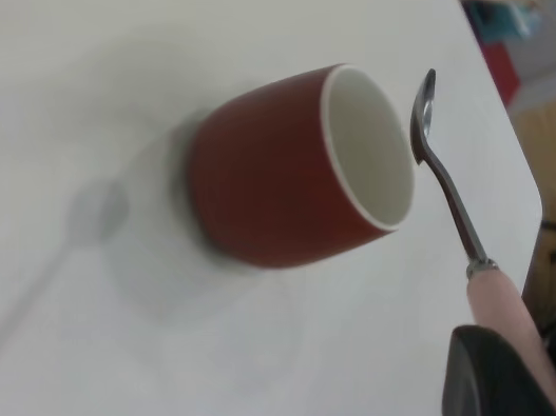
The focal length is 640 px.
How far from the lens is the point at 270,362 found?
1.124 feet

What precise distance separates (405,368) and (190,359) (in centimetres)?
20.5

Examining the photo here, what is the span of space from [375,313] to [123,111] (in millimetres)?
223

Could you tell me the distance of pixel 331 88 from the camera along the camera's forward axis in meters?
0.291

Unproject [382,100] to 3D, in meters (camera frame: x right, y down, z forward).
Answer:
(0.051, -0.053, 0.319)

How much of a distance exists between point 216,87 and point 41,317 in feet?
0.562

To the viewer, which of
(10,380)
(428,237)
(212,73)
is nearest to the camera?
(10,380)

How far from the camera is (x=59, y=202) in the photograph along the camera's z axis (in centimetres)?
26.6

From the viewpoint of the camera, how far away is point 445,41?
0.687m

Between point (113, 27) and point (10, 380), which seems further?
point (113, 27)

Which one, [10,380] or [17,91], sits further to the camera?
[17,91]

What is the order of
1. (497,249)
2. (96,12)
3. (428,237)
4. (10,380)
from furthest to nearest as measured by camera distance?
(497,249), (428,237), (96,12), (10,380)

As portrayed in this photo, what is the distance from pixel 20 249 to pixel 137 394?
7.9 cm

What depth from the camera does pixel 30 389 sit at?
0.776 feet

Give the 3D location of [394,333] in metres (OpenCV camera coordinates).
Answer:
(0.081, 0.088, 0.450)

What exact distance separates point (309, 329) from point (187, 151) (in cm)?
12.7

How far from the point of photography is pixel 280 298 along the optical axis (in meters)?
0.360

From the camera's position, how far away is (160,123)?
32.3 centimetres

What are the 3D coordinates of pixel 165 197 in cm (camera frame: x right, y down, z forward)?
(-5.5, -0.5, 31.1)

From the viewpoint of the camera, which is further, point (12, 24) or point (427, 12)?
point (427, 12)

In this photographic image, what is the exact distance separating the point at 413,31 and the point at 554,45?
59.12 inches

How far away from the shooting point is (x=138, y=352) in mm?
278

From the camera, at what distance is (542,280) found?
3.085 meters
